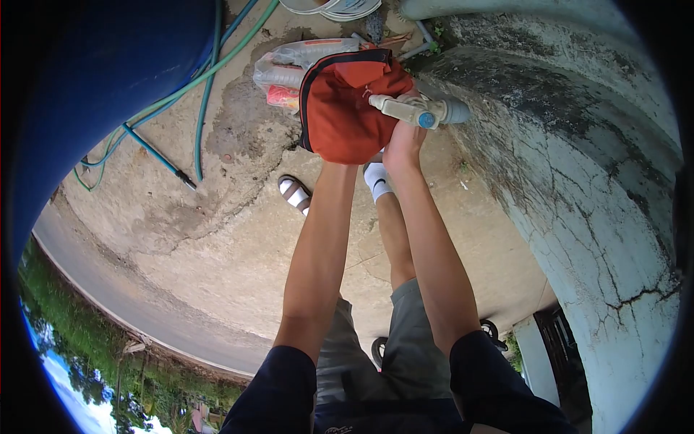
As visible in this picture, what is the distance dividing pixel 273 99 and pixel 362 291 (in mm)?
1314

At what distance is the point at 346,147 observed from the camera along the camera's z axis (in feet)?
0.911

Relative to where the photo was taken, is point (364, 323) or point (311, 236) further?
point (364, 323)

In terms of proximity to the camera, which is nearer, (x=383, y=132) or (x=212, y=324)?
(x=383, y=132)

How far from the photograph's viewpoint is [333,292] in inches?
11.07

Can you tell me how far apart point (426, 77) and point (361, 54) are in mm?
428

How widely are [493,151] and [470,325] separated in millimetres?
386

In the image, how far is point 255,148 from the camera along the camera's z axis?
0.803 meters

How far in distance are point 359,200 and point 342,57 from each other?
741 millimetres

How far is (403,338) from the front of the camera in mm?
407

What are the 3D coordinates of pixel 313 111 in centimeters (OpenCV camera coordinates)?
(-4.8, -13.9, 25.5)

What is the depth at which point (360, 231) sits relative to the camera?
109.6cm

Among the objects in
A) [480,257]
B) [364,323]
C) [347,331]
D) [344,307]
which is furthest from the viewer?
[364,323]

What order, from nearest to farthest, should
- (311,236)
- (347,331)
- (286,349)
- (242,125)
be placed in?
(286,349)
(311,236)
(347,331)
(242,125)

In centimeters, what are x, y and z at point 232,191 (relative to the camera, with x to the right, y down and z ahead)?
(-55.8, -14.0, 92.8)

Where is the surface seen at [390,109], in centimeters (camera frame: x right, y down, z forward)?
(3.5, -9.9, 17.7)

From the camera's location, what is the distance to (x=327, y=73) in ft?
0.810

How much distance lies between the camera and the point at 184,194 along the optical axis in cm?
89.9

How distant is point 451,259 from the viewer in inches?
10.74

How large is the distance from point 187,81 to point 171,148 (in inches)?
13.32

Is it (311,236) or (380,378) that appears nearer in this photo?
(311,236)

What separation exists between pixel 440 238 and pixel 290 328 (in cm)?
22.0

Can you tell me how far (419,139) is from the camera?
268 mm
